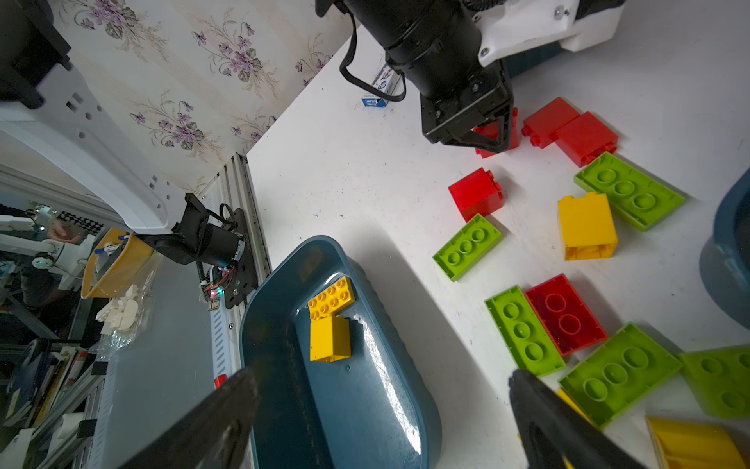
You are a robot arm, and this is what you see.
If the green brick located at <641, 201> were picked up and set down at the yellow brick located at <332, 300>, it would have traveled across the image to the left.
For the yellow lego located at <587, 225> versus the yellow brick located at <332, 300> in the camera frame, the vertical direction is up.
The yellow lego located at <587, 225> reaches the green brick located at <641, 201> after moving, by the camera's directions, 1.9in to the right, 0.7in up and 0.3in forward.
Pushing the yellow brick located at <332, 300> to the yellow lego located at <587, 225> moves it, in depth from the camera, closer
